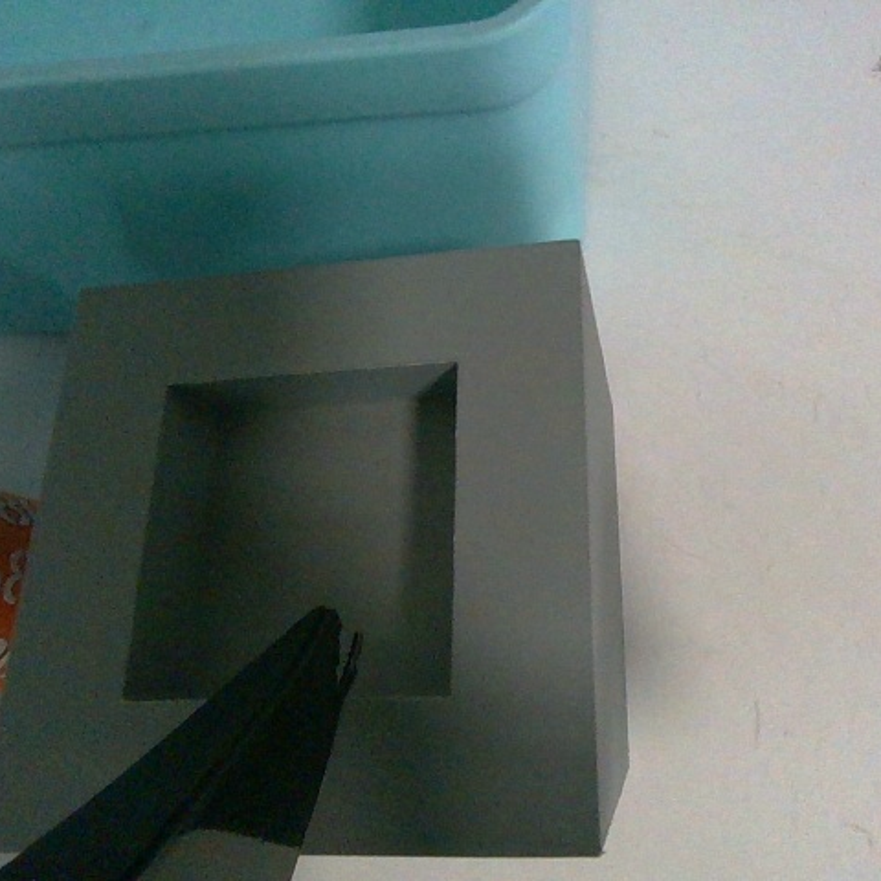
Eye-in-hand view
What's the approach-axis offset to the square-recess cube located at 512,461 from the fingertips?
2 centimetres

